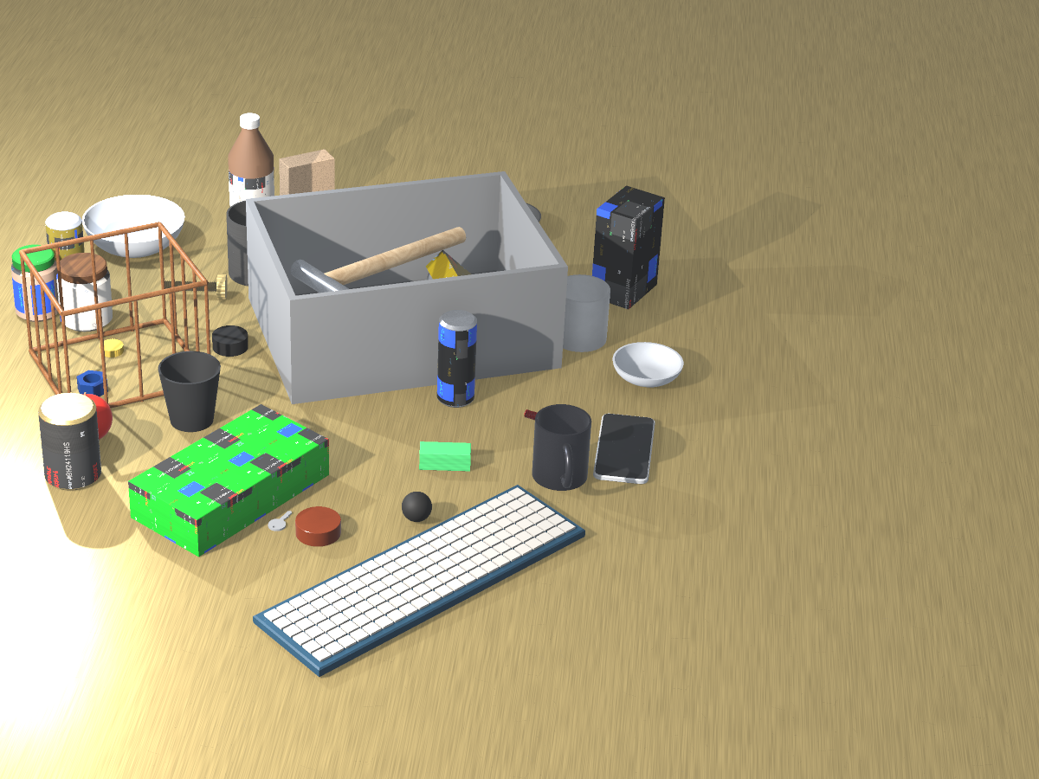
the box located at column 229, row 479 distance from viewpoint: 2.7 m
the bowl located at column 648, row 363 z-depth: 3.1 m
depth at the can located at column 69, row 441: 2.7 m
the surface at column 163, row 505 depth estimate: 2.7 m
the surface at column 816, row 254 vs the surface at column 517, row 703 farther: the surface at column 816, row 254
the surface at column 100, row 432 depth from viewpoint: 2.8 m
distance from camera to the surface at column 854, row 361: 3.1 m
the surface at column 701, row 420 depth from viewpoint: 3.0 m
